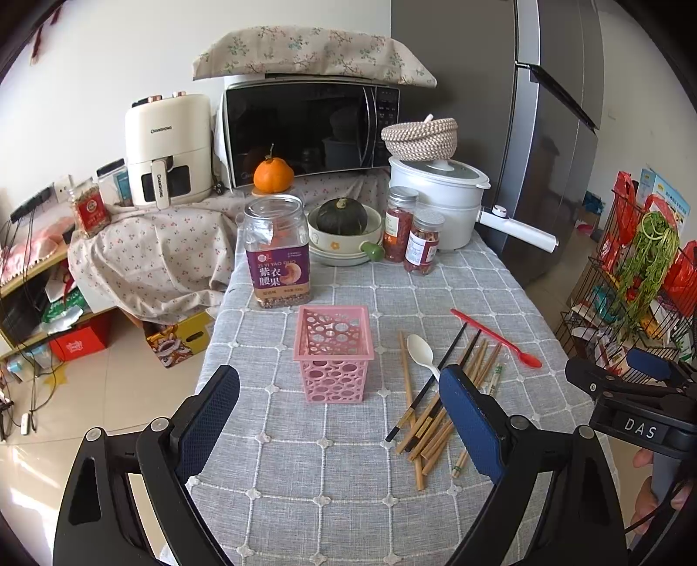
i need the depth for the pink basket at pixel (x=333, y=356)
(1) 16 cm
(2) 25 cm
2
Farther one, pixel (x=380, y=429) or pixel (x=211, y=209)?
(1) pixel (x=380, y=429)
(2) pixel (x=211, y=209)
2
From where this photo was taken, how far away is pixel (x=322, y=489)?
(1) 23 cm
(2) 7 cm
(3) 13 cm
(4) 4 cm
1
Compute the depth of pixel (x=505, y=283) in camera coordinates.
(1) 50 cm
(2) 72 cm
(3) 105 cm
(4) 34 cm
1
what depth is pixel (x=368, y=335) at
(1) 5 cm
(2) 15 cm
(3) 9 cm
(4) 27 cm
4
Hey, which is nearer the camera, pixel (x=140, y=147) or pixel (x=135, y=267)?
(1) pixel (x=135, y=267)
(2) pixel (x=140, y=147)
2
